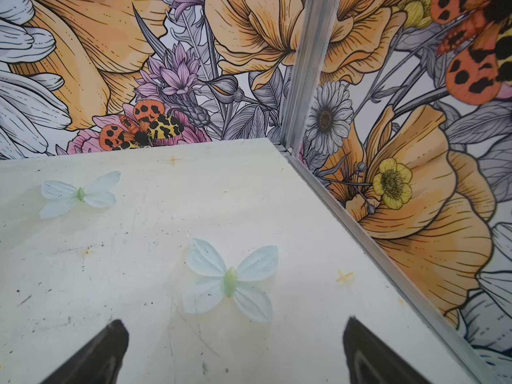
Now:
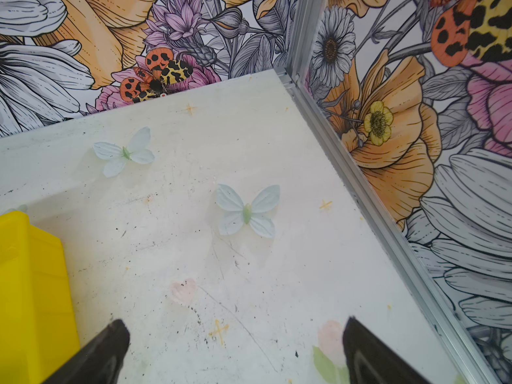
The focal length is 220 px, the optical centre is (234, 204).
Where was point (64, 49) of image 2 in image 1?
[43, 82]
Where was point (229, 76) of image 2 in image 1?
[222, 140]
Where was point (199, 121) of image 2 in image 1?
[182, 171]
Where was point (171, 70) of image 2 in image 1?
[160, 125]
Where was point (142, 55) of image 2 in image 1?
[131, 103]
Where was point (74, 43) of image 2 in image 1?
[56, 78]
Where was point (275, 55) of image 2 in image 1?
[269, 127]
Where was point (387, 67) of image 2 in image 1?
[394, 121]
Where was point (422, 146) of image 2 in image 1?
[463, 202]
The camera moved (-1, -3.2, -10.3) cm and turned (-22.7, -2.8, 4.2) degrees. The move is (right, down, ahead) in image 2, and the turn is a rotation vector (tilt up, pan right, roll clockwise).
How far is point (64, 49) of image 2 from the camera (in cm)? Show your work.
In image 1: (43, 82)
Lens distortion: small, but non-square pixels can throw off triangulation
Depth by eye ≈ 35.9 cm
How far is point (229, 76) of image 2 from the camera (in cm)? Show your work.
In image 1: (222, 140)
Lens distortion: small, but non-square pixels can throw off triangulation
Depth by eye ≈ 48.3 cm
